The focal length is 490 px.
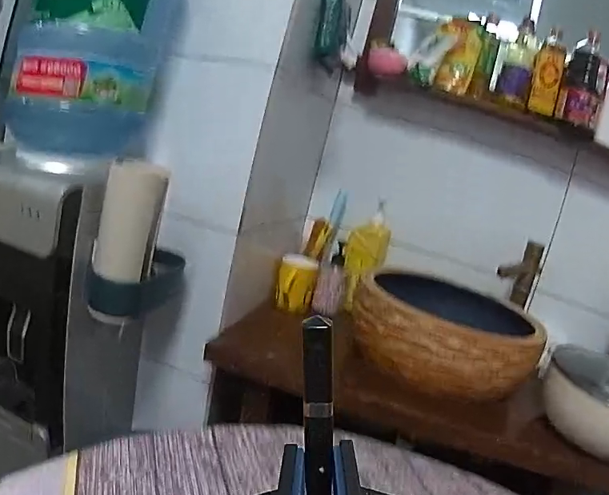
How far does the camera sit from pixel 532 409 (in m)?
0.83

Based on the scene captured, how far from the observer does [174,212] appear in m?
0.88

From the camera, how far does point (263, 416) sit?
2.763ft

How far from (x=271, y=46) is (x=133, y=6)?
0.803 ft

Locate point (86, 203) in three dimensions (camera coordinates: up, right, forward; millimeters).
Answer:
(73, -313, 662)

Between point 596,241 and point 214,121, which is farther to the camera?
point 596,241

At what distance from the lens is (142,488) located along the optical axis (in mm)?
432

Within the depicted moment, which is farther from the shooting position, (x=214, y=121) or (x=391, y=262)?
(x=391, y=262)

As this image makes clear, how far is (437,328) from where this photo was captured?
74.6 cm

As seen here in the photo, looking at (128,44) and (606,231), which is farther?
(606,231)

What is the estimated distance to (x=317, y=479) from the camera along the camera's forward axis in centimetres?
10.8

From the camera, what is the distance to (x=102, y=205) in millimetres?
689

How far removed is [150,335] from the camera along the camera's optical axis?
3.072ft

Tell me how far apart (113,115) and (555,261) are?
99.3 centimetres

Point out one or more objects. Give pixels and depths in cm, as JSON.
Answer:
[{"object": "plain black chopstick", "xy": [317, 402], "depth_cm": 11.3}]

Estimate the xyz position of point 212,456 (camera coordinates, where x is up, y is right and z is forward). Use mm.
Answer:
(-233, -107, 514)

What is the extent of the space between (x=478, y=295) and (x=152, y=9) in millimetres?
858

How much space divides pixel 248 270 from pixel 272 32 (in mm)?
449
